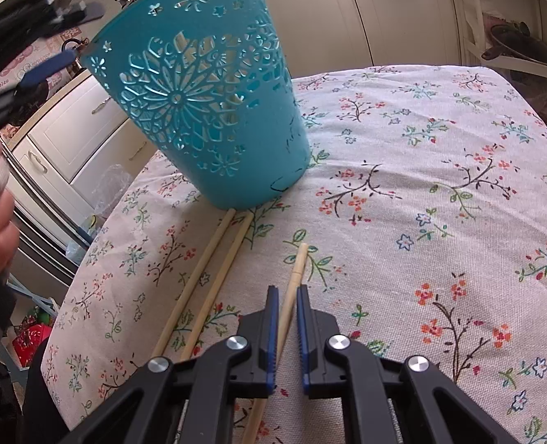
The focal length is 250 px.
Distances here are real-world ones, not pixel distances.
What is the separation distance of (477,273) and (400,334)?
5.0cm

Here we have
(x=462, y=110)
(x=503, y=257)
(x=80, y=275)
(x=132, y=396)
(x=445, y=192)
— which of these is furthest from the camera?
(x=80, y=275)

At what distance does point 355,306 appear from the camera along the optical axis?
11.1 centimetres

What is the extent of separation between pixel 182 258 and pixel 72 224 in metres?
0.722

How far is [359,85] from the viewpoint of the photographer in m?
0.252

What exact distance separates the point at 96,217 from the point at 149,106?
95.0cm

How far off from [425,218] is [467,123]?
0.380 feet

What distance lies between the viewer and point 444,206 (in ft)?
0.404

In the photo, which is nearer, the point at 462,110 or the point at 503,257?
the point at 503,257

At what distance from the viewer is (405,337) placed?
91mm

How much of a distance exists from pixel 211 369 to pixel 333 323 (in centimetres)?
5.1

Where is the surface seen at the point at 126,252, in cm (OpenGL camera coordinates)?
(-14.8, -2.9, -22.2)

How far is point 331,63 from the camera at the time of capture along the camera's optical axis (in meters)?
0.882

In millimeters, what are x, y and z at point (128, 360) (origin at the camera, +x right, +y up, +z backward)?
(-106, -97, -139)

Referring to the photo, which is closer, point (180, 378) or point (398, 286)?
point (180, 378)

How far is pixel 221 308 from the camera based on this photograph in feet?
0.465

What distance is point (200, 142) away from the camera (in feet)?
0.463

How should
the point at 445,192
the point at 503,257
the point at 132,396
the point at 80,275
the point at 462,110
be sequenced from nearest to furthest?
1. the point at 132,396
2. the point at 503,257
3. the point at 445,192
4. the point at 462,110
5. the point at 80,275

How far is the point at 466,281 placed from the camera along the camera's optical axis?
0.301 feet

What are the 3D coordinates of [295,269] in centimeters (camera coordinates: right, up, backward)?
(1.2, -2.6, -13.7)

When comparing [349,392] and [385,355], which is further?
[385,355]

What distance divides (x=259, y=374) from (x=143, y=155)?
1.388 m

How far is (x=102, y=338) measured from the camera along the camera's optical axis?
0.531 feet
